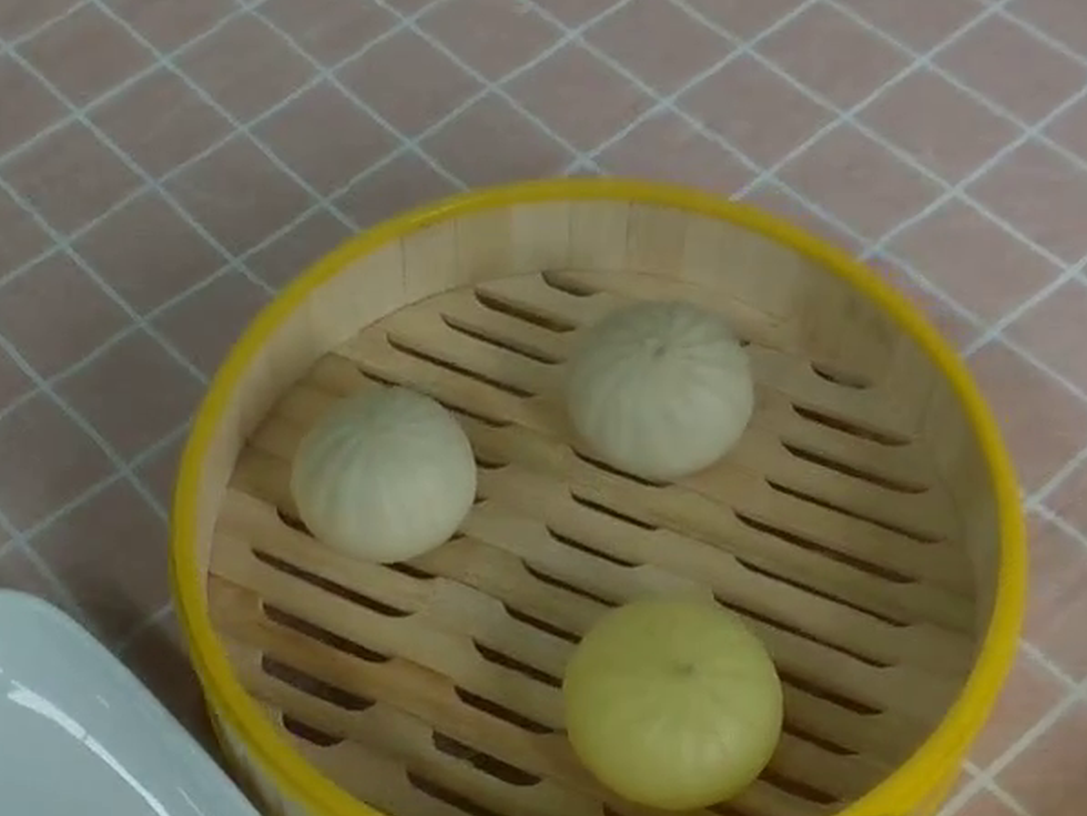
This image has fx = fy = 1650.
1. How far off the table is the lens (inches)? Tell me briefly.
The camera is at 17 inches.
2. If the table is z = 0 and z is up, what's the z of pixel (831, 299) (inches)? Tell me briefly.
Its height is 2 inches.
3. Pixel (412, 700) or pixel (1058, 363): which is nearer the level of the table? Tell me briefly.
It's pixel (1058, 363).
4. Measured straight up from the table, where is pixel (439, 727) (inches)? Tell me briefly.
Its height is 1 inch.
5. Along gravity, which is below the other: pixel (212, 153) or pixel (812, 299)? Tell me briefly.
It's pixel (212, 153).
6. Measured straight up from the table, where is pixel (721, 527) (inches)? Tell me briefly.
Its height is 1 inch.
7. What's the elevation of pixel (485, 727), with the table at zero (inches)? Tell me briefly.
It's 1 inch up.
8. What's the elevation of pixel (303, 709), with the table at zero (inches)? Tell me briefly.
It's 1 inch up.
